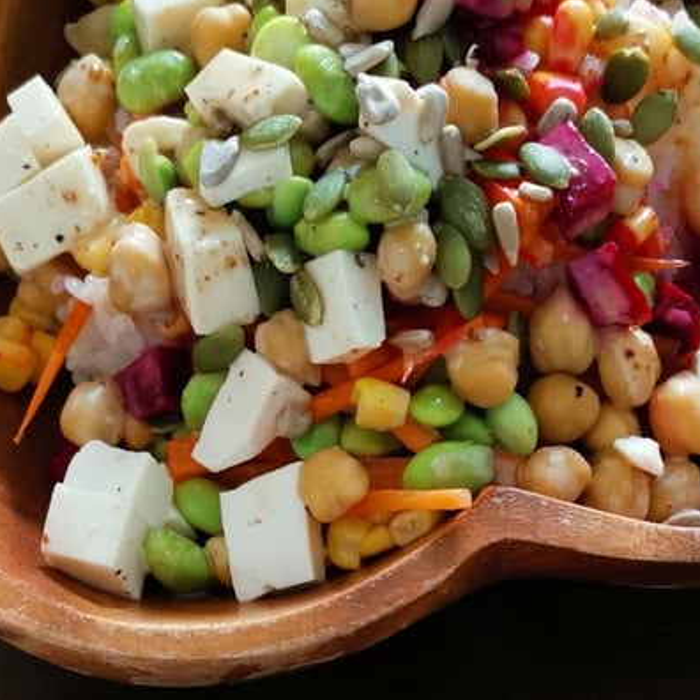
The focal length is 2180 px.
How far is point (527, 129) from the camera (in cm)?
31.9
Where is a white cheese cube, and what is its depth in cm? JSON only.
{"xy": [209, 264], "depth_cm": 31.1}
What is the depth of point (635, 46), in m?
0.33
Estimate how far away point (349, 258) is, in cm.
30.7
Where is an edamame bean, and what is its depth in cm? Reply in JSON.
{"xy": [449, 467], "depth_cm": 30.9}
